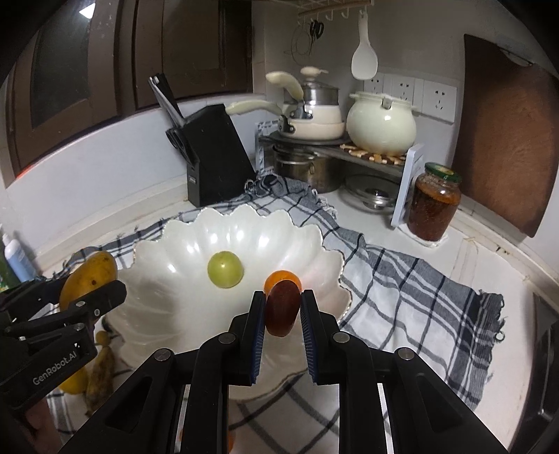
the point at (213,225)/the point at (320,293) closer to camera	the point at (320,293)
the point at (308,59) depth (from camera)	446 mm
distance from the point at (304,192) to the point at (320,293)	299 mm
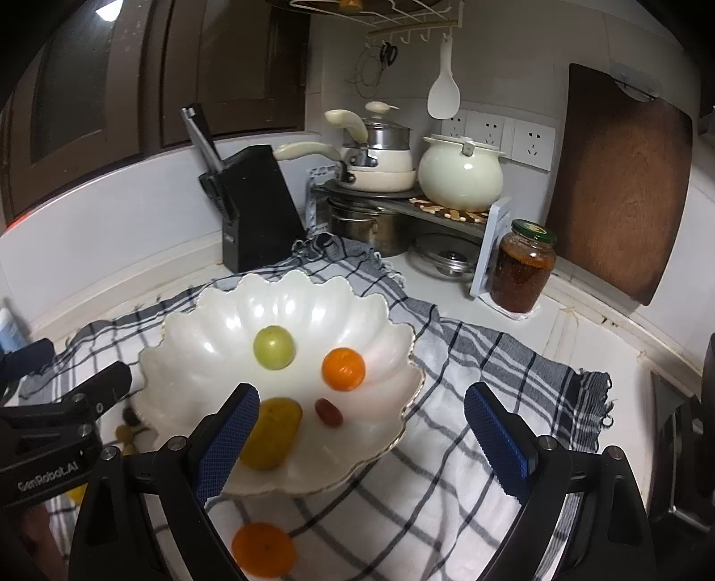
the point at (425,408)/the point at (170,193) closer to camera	the point at (425,408)
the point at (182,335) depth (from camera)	273 mm
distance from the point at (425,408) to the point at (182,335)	289 mm
